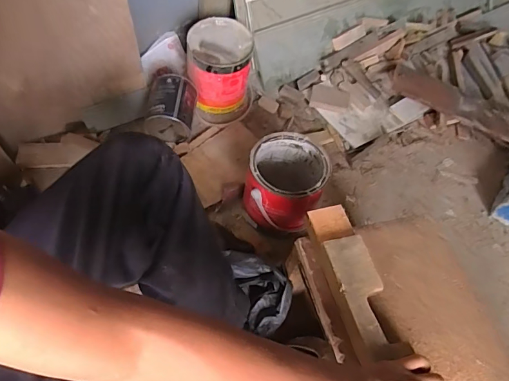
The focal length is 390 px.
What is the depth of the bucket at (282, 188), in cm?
80.0
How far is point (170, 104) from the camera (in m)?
0.856
